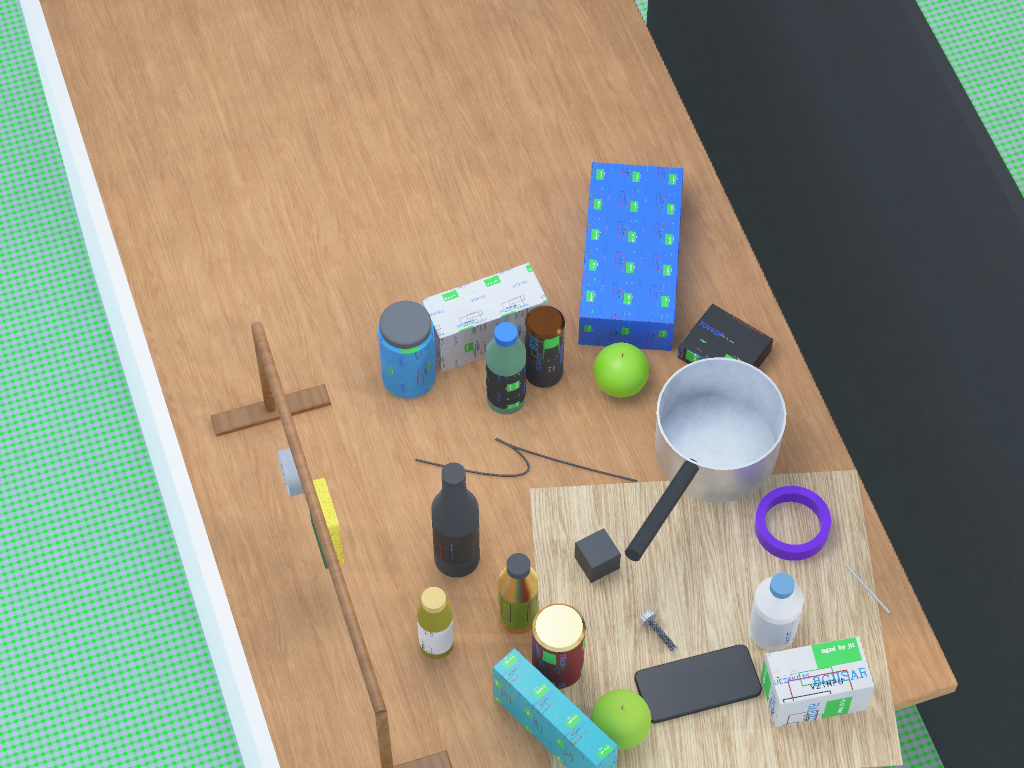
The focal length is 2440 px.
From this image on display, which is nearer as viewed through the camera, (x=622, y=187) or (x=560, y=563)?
(x=560, y=563)

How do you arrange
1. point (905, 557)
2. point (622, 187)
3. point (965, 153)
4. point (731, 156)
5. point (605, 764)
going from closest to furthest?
point (605, 764) < point (965, 153) < point (622, 187) < point (905, 557) < point (731, 156)

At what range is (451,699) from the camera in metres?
3.093

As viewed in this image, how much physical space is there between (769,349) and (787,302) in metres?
0.812

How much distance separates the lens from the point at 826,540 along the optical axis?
10.500ft

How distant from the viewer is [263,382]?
10.577 ft

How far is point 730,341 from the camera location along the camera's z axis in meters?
3.324

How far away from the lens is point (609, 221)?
337.8 cm

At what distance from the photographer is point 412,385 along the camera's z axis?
3282 mm

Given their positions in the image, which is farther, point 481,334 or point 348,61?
point 348,61

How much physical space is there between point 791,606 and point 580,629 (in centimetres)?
26.7

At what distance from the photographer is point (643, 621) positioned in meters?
3.127

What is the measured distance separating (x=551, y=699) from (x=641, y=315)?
58.4 centimetres

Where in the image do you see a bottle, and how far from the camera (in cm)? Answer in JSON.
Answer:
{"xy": [455, 524], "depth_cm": 305.6}

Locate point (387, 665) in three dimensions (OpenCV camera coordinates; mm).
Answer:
(-159, 360, 3117)

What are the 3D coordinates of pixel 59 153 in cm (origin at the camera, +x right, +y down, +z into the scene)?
(-86.6, -44.1, 466.7)

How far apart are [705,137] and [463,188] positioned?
951 millimetres

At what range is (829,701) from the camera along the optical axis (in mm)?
3033
